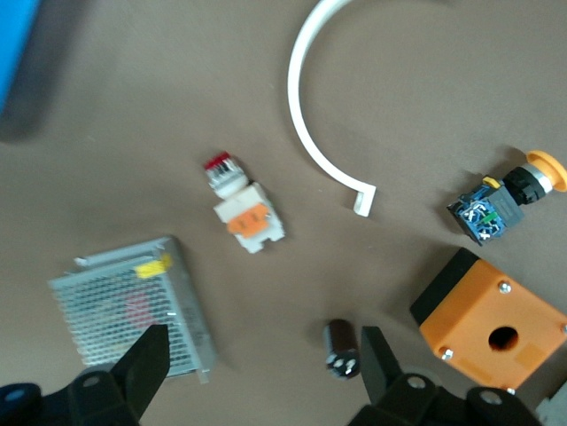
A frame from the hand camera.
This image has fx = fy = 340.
The arm nudges the capacitor at pixel 342,349 directly toward the white-orange button at pixel 244,216. In which image direction does the capacitor at pixel 342,349 move, left or right?

Left

If you cropped inward from the right edge of this photo, which would be cut off first, the white-orange button at pixel 244,216 or the capacitor at pixel 342,349?

The capacitor

If pixels are streamed from the bottom row upward, does the capacitor at pixel 342,349 arrive before the white-orange button at pixel 244,216?

Yes

Once the picture is rotated 180 degrees, which would have the larger top-origin y pixel value, the white-orange button at pixel 244,216 or the capacitor at pixel 342,349?

The white-orange button

